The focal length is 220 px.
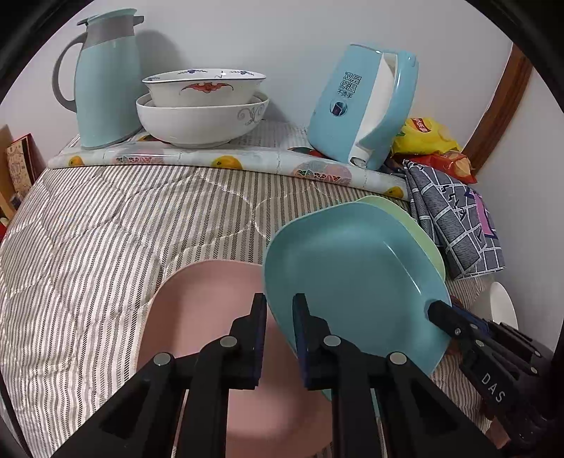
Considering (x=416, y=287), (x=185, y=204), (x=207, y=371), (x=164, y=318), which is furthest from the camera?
(x=185, y=204)

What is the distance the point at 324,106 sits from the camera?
281 millimetres

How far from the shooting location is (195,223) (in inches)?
8.12

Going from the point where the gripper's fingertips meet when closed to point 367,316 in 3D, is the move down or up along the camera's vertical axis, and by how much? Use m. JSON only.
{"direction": "down", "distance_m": 0.020}

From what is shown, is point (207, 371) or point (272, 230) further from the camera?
point (272, 230)

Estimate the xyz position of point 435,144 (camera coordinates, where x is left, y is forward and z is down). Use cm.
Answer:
(-31.2, 31.4, -20.0)

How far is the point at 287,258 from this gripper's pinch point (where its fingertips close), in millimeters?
36

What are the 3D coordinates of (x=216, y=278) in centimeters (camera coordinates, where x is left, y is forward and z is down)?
(4.8, 16.1, 2.6)

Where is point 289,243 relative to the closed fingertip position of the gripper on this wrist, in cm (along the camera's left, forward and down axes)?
(-0.8, 2.8, -3.6)

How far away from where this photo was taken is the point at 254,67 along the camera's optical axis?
0.973 ft

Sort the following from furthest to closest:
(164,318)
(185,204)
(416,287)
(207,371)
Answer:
1. (185,204)
2. (416,287)
3. (164,318)
4. (207,371)

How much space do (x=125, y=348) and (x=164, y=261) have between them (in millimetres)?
86

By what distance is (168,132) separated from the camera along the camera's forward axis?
21.3 cm

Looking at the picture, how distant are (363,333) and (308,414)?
0.247 feet

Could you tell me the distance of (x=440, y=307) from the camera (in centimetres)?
13.3

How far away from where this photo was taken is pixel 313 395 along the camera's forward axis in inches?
5.24

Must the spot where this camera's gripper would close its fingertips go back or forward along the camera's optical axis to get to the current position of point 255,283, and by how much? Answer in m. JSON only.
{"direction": "forward", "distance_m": 0.036}

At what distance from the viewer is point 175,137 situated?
0.722 feet

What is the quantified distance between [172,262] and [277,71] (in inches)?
14.66

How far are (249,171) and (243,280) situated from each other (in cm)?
16.1

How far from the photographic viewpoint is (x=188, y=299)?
0.499 ft

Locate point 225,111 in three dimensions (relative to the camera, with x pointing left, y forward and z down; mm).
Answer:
(59, 203, -149)

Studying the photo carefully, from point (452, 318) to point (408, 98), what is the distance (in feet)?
0.770

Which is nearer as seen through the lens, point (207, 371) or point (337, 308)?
point (207, 371)

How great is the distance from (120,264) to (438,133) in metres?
0.555

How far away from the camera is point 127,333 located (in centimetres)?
13.2
